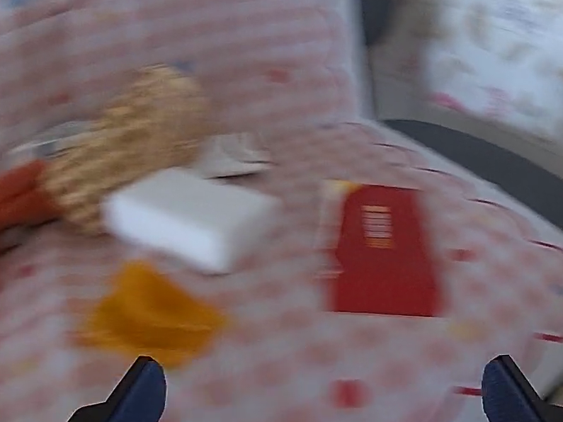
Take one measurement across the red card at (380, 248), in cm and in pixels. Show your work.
Actual size ≈ 7.1 cm
Edge pixels: (331, 248), (430, 248)
Apparent size = 430 − 331 = 99 px
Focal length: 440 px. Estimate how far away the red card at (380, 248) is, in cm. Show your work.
Depth = focal length × actual size / apparent size = 440 × 7.1 / 99 = 31.6 cm
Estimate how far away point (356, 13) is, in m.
0.474
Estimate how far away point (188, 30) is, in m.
0.385
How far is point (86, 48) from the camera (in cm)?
33.3
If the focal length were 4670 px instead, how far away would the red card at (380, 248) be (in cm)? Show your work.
Depth = focal length × actual size / apparent size = 4670 × 7.1 / 99 = 334.9 cm
